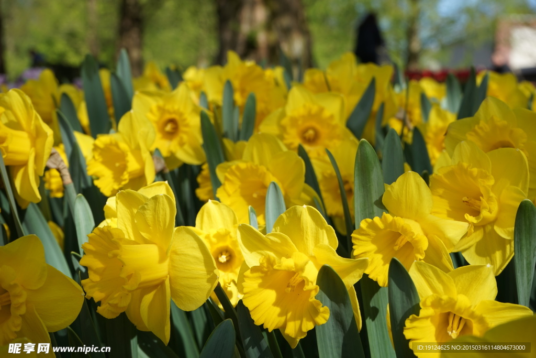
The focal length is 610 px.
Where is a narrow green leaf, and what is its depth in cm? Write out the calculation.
Location: (344, 204)
Edges: (327, 149), (348, 258)
Span in pixels = sqrt((348 - 327)**2 + (258 - 149)**2) = 111 px
Physical span ~ 7.2 cm
Distance = focal length * physical span / span in pixels = 610 * 7.2 / 111 = 39.6 cm
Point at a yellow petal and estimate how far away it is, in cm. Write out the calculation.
Location: (191, 270)
Edges: (186, 227), (194, 309)
Span in pixels = sqrt((194 - 186)**2 + (309 - 227)**2) = 82 px
Physical span ~ 4.6 cm
Distance = focal length * physical span / span in pixels = 610 * 4.6 / 82 = 34.2 cm
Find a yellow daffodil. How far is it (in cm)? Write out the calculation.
Location: (147, 264)
Edges: (116, 195), (169, 339)
Span in pixels = sqrt((169 - 116)**2 + (339 - 195)**2) = 153 px
Physical span ~ 8.6 cm
Distance = focal length * physical span / span in pixels = 610 * 8.6 / 153 = 34.3 cm
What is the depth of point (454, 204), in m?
0.38
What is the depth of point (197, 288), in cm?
34.1
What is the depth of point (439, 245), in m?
0.35
